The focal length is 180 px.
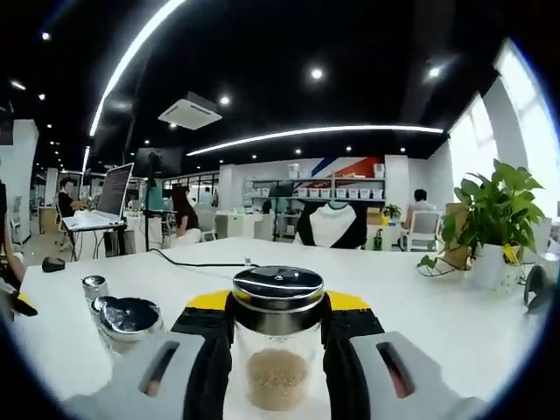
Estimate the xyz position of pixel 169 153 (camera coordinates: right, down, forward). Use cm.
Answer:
(-122.0, -63.1, 173.7)

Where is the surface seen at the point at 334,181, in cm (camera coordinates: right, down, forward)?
(150.4, -76.6, 477.2)

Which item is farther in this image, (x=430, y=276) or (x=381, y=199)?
(x=381, y=199)

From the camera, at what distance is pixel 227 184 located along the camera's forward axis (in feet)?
17.76

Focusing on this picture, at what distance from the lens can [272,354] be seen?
0.257 ft

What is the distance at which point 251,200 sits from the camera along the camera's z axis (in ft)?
18.60

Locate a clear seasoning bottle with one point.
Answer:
[276, 350]

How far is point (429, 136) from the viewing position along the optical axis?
3.24 metres

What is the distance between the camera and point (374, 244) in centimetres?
233.2

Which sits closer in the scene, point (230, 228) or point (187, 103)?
point (187, 103)

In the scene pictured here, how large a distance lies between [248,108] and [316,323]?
3769mm

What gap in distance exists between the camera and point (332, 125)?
3.67m

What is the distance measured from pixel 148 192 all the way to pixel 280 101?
2661 millimetres

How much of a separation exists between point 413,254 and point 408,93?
2956 millimetres

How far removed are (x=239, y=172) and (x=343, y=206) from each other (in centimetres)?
516.2

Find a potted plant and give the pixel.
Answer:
(499, 210)

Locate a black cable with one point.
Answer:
(196, 264)

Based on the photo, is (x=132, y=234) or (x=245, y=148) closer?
(x=132, y=234)

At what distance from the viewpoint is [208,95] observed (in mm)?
2623

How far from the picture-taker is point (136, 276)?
36.7cm
